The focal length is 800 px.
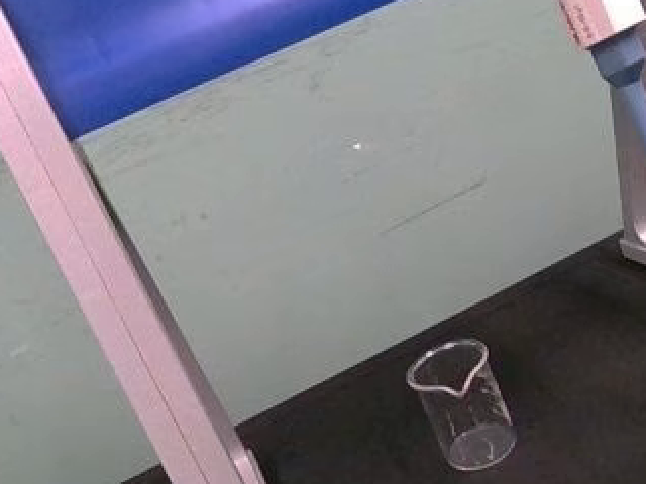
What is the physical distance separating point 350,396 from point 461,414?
4.39 inches

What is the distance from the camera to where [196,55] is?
26.9 cm

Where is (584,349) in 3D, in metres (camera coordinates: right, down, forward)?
(0.127, 0.052, 0.378)

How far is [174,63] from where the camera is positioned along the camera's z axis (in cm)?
26.9

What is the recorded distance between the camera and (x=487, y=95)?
714mm

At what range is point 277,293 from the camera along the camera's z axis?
2.401 ft

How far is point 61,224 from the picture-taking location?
26.6 centimetres

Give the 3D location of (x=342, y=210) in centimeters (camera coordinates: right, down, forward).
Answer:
(1.8, -2.7, 71.8)

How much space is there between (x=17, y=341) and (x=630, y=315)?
1.680 ft

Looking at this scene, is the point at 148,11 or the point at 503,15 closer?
the point at 148,11

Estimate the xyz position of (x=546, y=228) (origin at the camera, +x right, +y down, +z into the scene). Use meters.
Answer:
(0.218, -0.013, 0.774)

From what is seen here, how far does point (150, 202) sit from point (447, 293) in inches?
11.46

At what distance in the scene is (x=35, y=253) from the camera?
0.66 meters

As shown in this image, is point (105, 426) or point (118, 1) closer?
point (118, 1)

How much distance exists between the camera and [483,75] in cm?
70.7

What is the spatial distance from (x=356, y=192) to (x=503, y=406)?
38.8cm

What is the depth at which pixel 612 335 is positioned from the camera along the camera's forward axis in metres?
0.38

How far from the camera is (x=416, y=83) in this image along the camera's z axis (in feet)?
2.29

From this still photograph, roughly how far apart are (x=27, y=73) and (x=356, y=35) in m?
0.44

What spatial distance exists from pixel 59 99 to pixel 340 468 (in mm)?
215
